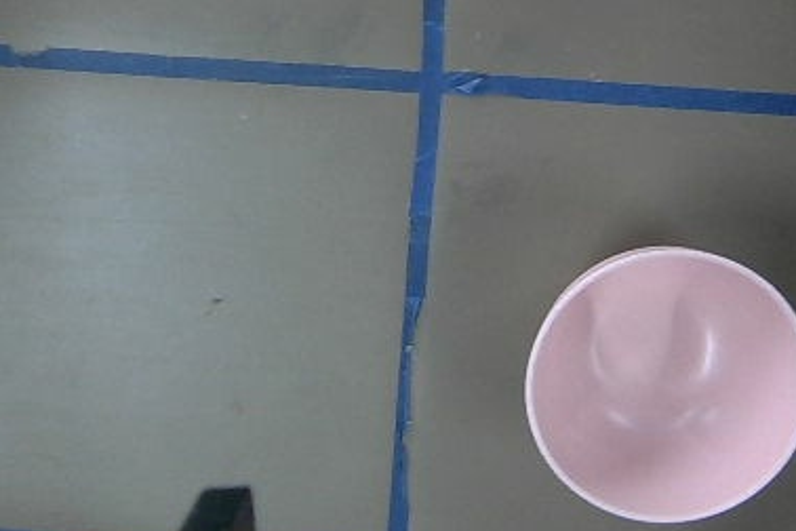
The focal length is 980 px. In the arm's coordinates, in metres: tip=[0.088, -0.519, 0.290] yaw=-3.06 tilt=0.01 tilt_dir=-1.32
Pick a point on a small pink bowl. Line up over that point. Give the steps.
Small pink bowl: at (668, 371)
Where the gripper would land: (506, 217)
Error right in the picture ≈ 0.075 m
Error up in the picture ≈ -0.075 m
Picture right, in the arm's axes = (cos(yaw), sin(yaw)) = (cos(-3.06), sin(-3.06)) = (-0.997, -0.082)
Picture up, in the arm's axes = (-sin(yaw), cos(yaw)) = (0.082, -0.997)
Move = error right * picture right + error up * picture up = 0.075 * (-0.997, -0.082) + (-0.075) * (0.082, -0.997) = (-0.081, 0.069) m
Goal = tip + move = (0.088, -0.519) + (-0.081, 0.069) = (0.007, -0.450) m
Length of the move = sqrt((-0.081)^2 + 0.069^2) = 0.106 m
Lined up before the move (within 0.02 m)? 0.106 >= 0.02, so no
